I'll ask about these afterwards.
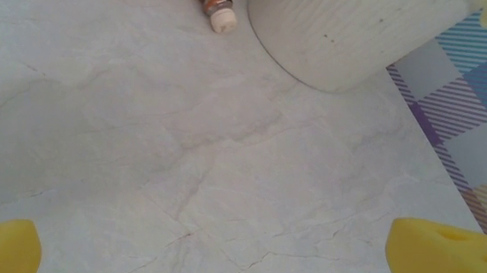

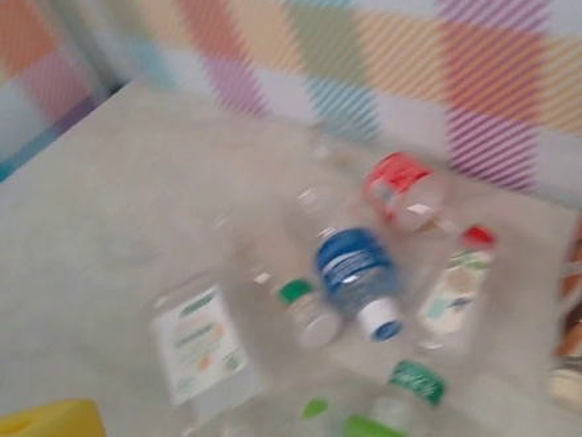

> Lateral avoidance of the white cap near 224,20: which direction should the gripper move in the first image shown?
left
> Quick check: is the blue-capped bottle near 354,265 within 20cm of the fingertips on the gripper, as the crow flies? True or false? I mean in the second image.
false
